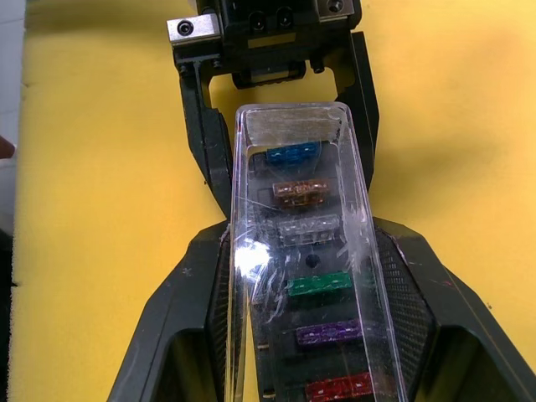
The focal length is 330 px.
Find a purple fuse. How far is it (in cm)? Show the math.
Pixel: (341, 331)
Edge pixels: (296, 337), (360, 328)
Apparent size = sqrt((360 - 296)^2 + (337 - 328)^2) = 65 px
Real size: about 1.6 cm
Depth = focal length * real size / apparent size = 330 * 1.6 / 65 = 8.1 cm
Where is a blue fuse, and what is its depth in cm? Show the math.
Pixel: (293, 154)
Edge pixels: (266, 159), (319, 150)
Apparent size = sqrt((319 - 266)^2 + (159 - 150)^2) = 54 px
Real size: about 1.8 cm
Depth = focal length * real size / apparent size = 330 * 1.8 / 54 = 11.0 cm
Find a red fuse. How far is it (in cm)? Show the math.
Pixel: (307, 192)
Edge pixels: (273, 196), (328, 190)
Apparent size = sqrt((328 - 273)^2 + (196 - 190)^2) = 55 px
Real size: about 1.8 cm
Depth = focal length * real size / apparent size = 330 * 1.8 / 55 = 10.8 cm
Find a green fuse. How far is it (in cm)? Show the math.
Pixel: (311, 285)
Edge pixels: (288, 288), (350, 279)
Apparent size = sqrt((350 - 288)^2 + (288 - 279)^2) = 63 px
Real size: about 1.7 cm
Depth = focal length * real size / apparent size = 330 * 1.7 / 63 = 8.9 cm
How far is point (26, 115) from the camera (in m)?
0.172
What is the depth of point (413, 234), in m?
0.081
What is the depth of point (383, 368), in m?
0.074
